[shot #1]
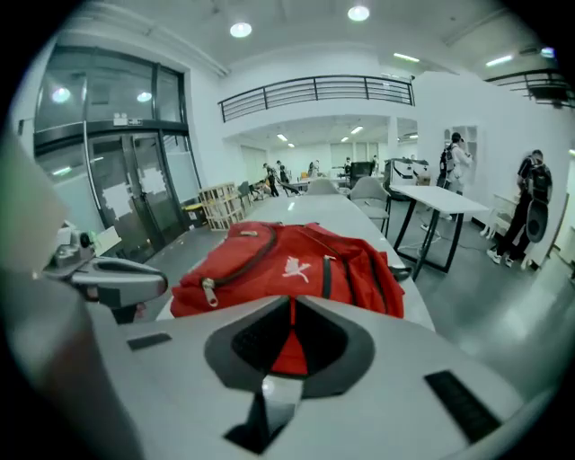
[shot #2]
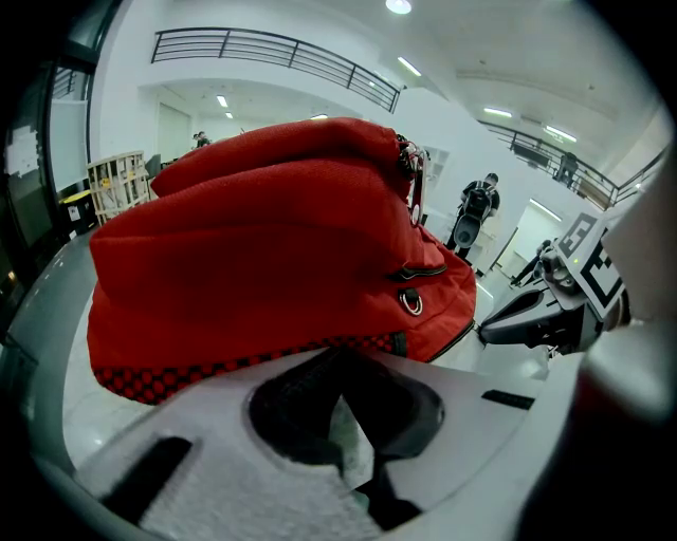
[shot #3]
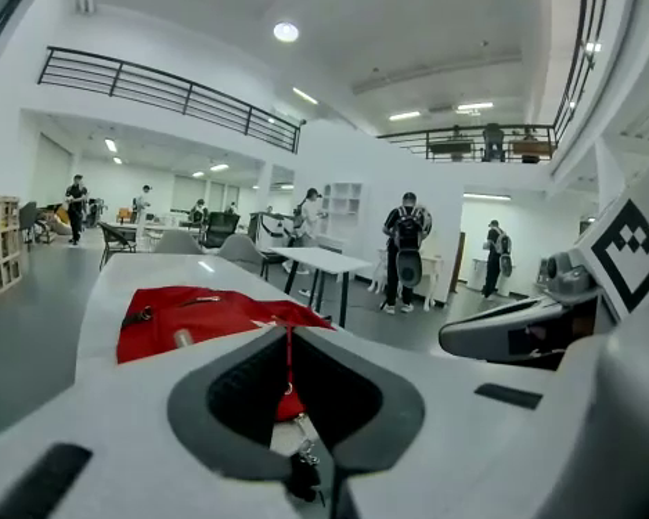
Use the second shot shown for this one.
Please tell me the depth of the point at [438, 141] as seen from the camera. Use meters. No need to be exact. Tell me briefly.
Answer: The estimated depth of the point at [438, 141] from the camera is 2.5 meters.
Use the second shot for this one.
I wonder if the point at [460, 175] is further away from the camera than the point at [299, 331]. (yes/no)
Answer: Yes
